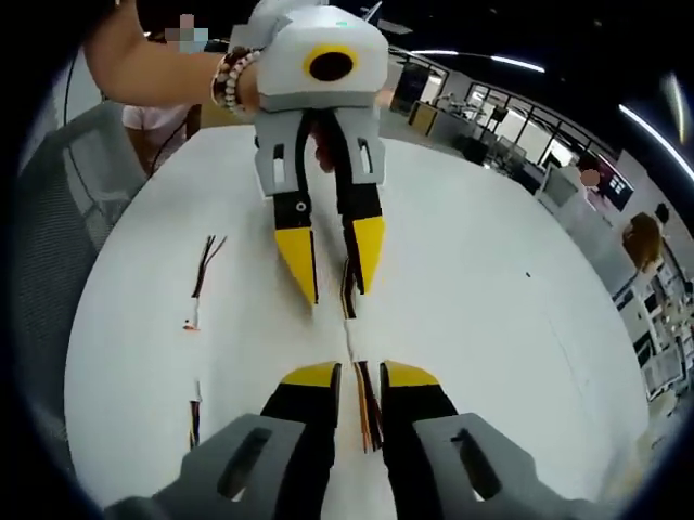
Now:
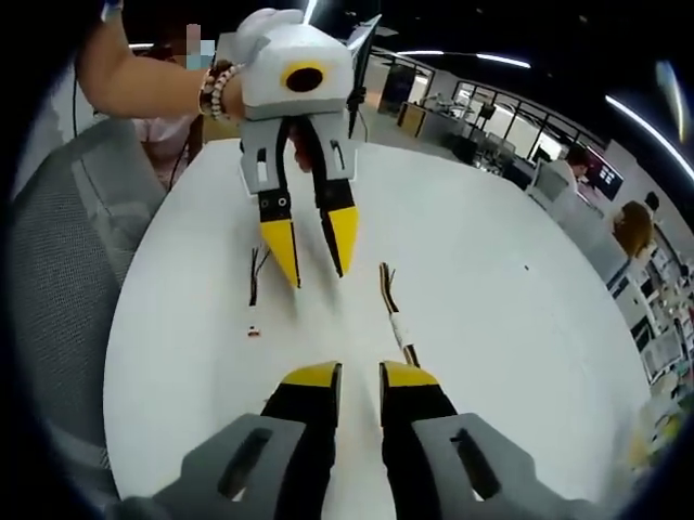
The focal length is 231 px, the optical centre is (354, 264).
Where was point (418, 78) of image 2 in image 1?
[431, 78]
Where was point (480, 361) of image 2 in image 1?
[464, 385]
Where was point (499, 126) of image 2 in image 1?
[511, 130]
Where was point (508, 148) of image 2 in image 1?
[518, 153]
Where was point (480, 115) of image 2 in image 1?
[492, 117]
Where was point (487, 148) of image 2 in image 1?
[497, 152]
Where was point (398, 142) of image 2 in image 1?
[408, 141]
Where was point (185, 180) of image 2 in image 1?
[170, 167]
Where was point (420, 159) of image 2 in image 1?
[422, 154]
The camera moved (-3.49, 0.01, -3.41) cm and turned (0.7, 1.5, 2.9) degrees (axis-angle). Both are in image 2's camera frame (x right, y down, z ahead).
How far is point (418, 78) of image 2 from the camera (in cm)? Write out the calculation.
Same point in image 1: (431, 78)
Lens distortion: too large to triangulate
Depth by eye ~ 432.4 cm
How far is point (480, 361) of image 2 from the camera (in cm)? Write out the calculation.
Same point in image 1: (464, 385)
Lens distortion: too large to triangulate
Depth by eye ~ 19.3 cm
